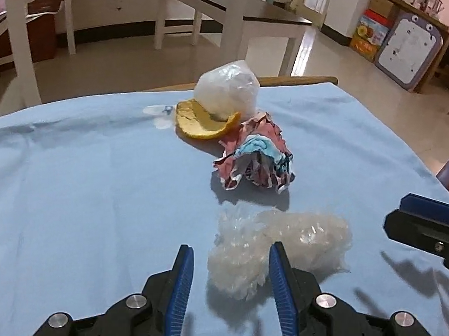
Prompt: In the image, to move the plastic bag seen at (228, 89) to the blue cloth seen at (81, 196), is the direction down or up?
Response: down

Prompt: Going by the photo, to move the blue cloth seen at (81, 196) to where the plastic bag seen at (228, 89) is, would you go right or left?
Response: right

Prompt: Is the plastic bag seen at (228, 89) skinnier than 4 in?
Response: yep

